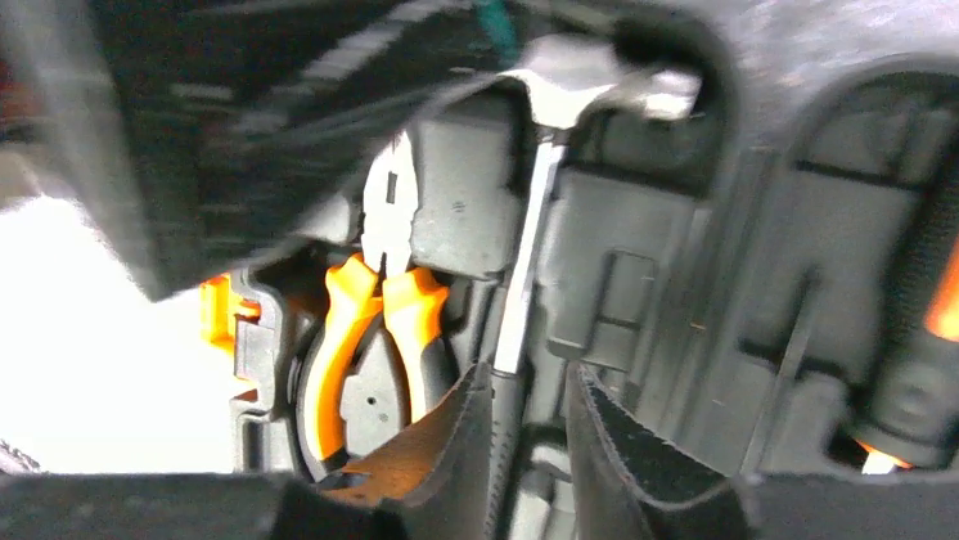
Input: The orange-handled pliers: still ahead of the fingertips after they advance 7 centimetres in the direction they face? True or false?
Output: false
Input: Left or right: where is the orange-handled pliers relative to the jaws?
Output: I'd say left.
